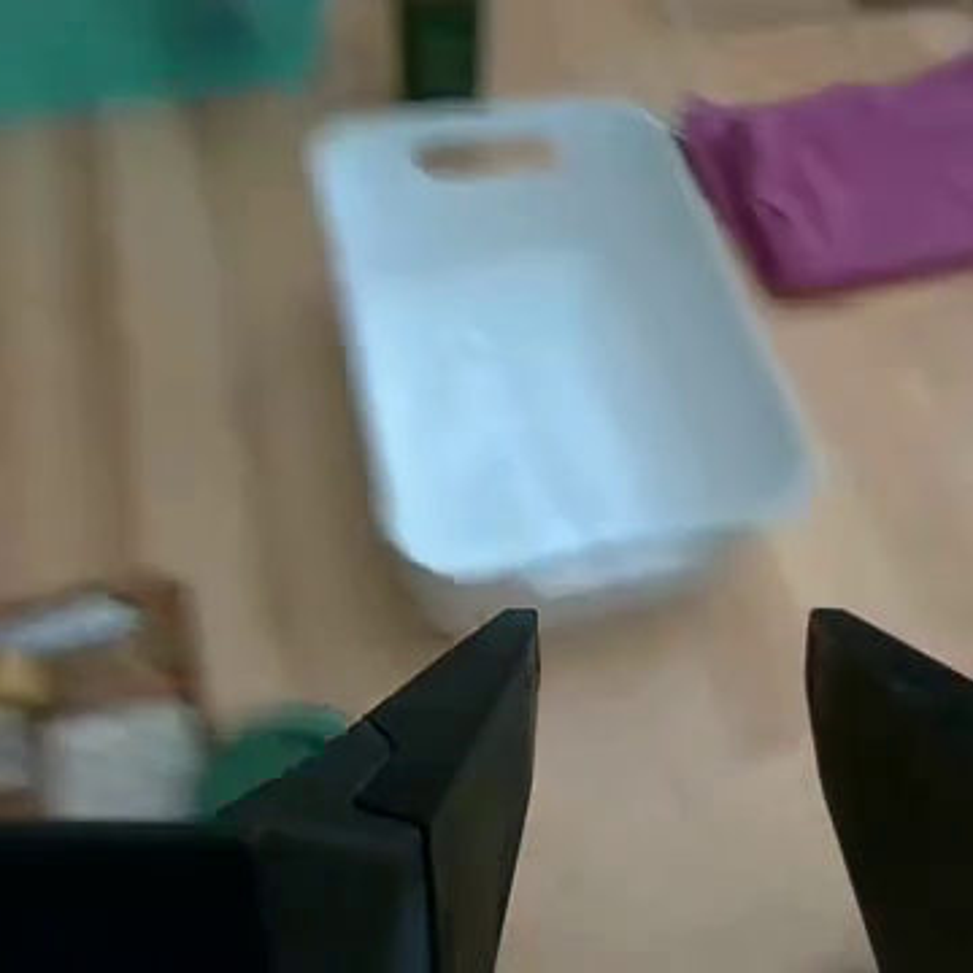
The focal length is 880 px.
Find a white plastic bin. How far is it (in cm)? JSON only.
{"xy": [579, 420], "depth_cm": 37.6}
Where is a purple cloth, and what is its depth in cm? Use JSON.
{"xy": [936, 174], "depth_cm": 46.4}
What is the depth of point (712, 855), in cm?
29.9
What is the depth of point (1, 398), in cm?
34.7
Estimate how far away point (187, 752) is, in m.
0.28
